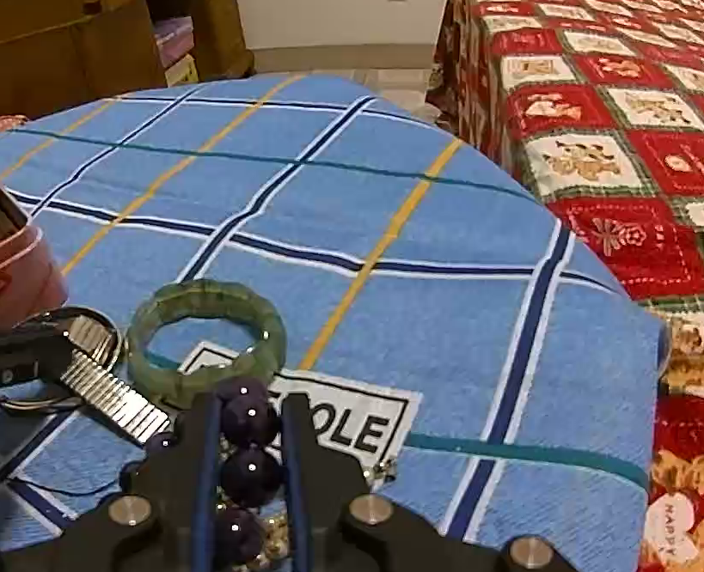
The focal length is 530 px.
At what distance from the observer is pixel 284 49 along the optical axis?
7.043 ft

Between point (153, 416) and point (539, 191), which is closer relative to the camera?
point (153, 416)

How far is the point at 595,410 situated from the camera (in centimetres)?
15.1

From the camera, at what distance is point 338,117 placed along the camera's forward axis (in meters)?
0.355

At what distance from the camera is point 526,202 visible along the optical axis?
260 mm

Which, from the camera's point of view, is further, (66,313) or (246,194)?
(246,194)

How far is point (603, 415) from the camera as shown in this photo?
149 mm

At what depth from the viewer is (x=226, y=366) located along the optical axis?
0.635 feet

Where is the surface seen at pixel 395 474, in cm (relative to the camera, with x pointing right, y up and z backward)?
(1.5, -5.8, -15.8)

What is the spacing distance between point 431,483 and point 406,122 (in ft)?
0.839

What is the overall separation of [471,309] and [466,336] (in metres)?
0.013

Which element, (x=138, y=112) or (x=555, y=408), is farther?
(x=138, y=112)

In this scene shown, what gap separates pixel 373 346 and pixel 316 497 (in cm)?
11.8

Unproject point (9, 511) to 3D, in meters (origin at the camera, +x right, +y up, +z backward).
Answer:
(-0.121, -0.086, -0.151)

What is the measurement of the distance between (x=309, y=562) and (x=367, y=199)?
0.728 ft

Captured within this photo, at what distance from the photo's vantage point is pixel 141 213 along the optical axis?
28.9 centimetres

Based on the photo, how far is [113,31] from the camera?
1100mm

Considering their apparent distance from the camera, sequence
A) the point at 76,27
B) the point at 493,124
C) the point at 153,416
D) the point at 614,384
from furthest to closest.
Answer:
the point at 76,27 > the point at 493,124 > the point at 153,416 > the point at 614,384

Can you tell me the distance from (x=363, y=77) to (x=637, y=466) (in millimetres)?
2153

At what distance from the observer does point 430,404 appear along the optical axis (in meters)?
0.175

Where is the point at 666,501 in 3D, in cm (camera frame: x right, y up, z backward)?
(11.7, -7.5, -15.4)

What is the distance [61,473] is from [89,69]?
1.190 meters

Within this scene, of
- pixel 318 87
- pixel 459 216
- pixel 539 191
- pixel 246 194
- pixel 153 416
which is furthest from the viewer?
pixel 318 87
